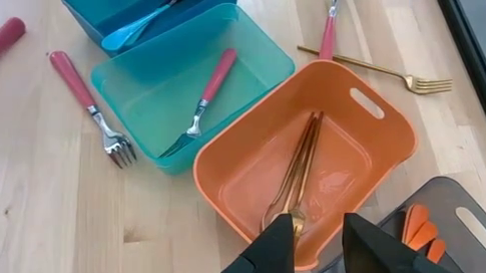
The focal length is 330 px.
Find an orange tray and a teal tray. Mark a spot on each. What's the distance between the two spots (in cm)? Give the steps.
Orange tray: at (366, 142), depth ≈ 38.9 cm
Teal tray: at (149, 81), depth ≈ 38.6 cm
Gap in the image plane ≈ 26.8 cm
Depth gap = 38.9 − 38.6 = 0.3 cm
Total distance = √(gap in the image plane² + depth gap²) = √(26.8² + 0.3²) = 26.8 cm
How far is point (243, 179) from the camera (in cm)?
36.5
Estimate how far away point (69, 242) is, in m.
0.321
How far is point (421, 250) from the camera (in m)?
0.353
